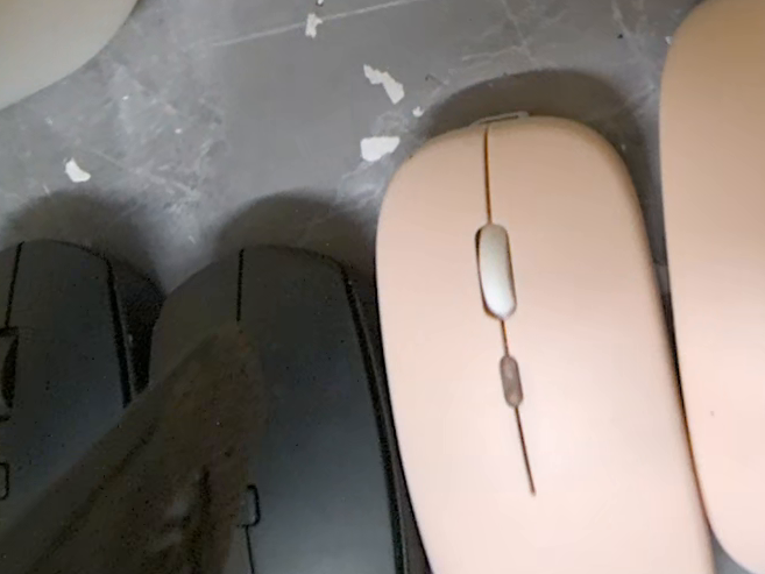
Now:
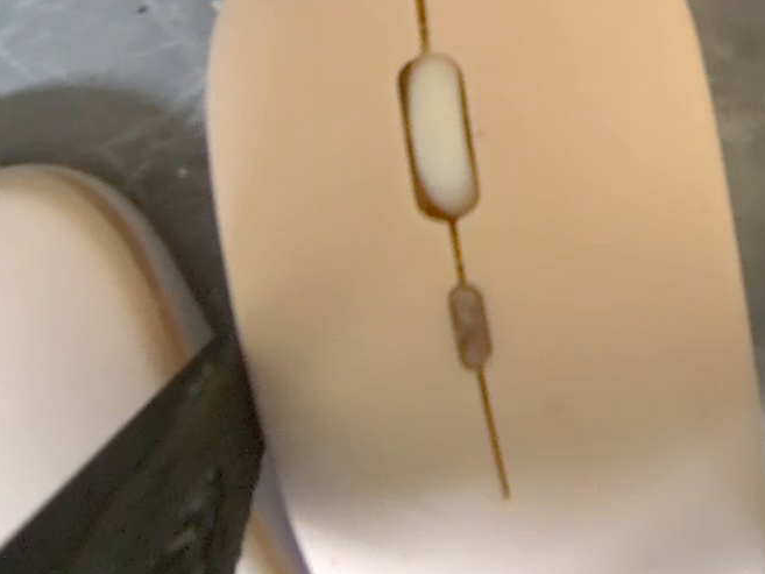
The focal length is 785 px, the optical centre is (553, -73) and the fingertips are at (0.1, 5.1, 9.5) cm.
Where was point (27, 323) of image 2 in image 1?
[567, 208]
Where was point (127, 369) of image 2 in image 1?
[623, 249]
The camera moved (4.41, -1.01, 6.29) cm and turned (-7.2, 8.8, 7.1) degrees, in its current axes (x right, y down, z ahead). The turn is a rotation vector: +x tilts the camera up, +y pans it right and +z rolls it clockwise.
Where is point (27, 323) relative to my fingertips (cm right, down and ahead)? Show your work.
Match in image 1: (567, 208)
Lens distortion: small
Without the rotation = (567, 208) rotated by (7.2, -8.8, -7.1) degrees = (475, 106)
Shift in x = 475 − 27 = 448 px
Pixels from centre = 475 − 553 = -78 px
Depth = (focal length × move right − pixels from centre × move ahead) ÷ shift = (785 × 4.41 − (-78) × 6.29) ÷ 448 = (3461.85 − (-490.62)) ÷ 448 = 3952.47 ÷ 448 = 8.8 cm
Right of the camera ≈ -5.9 cm
Down from the camera ≈ 4.2 cm
From the fingertips = (right, down, depth) − fingertips = (-5.9, 4.2, 8.8) − (0.1, 5.1, 9.5) = (-6.0, -0.9, -0.7) cm
Would the fingertips close on that exact spot? no
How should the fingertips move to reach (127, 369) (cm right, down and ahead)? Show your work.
Match in image 1: (623, 249)
Lens distortion: small
Without the rotation = (623, 249) rotated by (7.2, -8.8, -7.1) degrees = (533, 134)
Shift in x = 533 − 127 = 406 px
Pixels from centre = 533 − 553 = -20 px
Depth = (focal length × move right − pixels from centre × move ahead) ÷ shift = (785 × 4.41 − (-20) × 6.29) ÷ 406 = (3461.85 − (-125.8)) ÷ 406 = 3587.65 ÷ 406 = 8.8 cm
Right of the camera ≈ -4.8 cm
Down from the camera ≈ 4.7 cm
From the fingertips = (right, down, depth) − fingertips = (-4.8, 4.7, 8.8) − (0.1, 5.1, 9.5) = (-4.9, -0.4, -0.7) cm
Would the fingertips close on that exact spot? maybe
